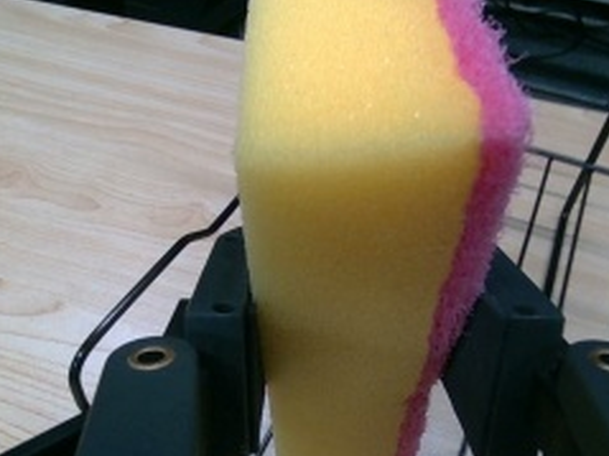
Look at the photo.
Input: For the log: distance between the surface at <304, 429> and the surface at <1, 225>?
A. 236 millimeters
B. 91 millimeters
C. 147 millimeters
D. 381 millimeters
Output: A. 236 millimeters
Input: Say the depth of the surface at <210, 131>.
A. 80 millimeters
B. 324 millimeters
C. 161 millimeters
Output: B. 324 millimeters
Input: For the log: distance between the surface at <205, 365> and the surface at <115, 375> in millimeters?
Output: 13 millimeters
Input: Which of these is closer to the viewer: the surface at <1, 225> or the surface at <77, 103>?
A. the surface at <77, 103>
B. the surface at <1, 225>
Output: B. the surface at <1, 225>
Input: Estimate the distance from the camera to the surface at <115, 375>.
A. 203 millimeters
B. 95 millimeters
C. 65 millimeters
D. 139 millimeters
Output: C. 65 millimeters
